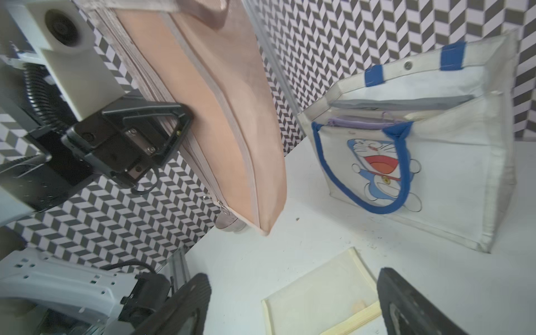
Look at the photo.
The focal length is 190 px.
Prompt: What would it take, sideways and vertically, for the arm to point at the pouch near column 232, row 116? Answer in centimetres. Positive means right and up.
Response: (-4.7, 5.9)

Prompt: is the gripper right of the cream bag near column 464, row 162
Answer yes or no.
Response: No

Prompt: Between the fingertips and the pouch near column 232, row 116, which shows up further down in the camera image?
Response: The fingertips

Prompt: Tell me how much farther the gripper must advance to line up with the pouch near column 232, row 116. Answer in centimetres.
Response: 9.8

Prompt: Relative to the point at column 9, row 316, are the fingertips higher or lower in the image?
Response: Higher

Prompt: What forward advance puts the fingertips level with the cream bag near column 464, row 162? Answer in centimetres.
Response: 15.2

